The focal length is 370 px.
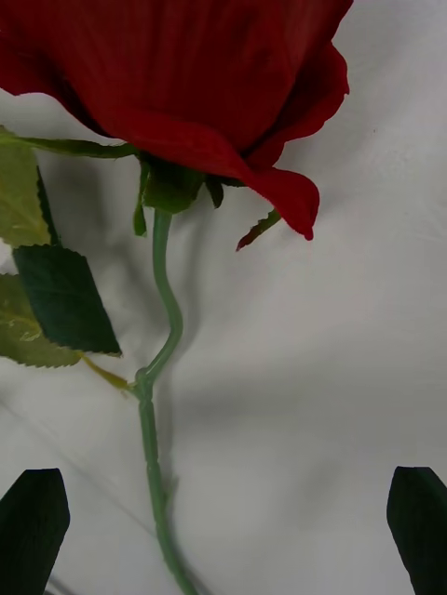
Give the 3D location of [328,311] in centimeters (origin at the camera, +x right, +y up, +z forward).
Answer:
(4.0, -0.5, 13.5)

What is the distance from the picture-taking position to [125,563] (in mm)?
177

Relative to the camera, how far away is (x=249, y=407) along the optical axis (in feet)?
0.485

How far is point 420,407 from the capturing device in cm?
14.3

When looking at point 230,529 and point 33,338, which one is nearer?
point 33,338

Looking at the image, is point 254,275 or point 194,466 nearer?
point 254,275

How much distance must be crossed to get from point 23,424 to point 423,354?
0.545ft

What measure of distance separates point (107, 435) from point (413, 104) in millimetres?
167

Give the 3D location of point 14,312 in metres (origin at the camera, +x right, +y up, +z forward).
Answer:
(-0.073, -0.005, 0.129)

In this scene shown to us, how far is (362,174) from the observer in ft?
0.395

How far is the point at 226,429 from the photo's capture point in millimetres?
151

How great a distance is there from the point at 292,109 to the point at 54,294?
8.1 centimetres

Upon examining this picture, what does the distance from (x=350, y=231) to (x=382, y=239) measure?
11mm

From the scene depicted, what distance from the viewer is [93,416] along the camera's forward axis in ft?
0.504

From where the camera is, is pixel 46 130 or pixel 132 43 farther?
pixel 46 130

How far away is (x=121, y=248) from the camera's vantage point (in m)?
0.133

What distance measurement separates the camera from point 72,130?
0.401ft

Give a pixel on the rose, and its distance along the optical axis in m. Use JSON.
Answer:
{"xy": [187, 65], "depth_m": 0.063}
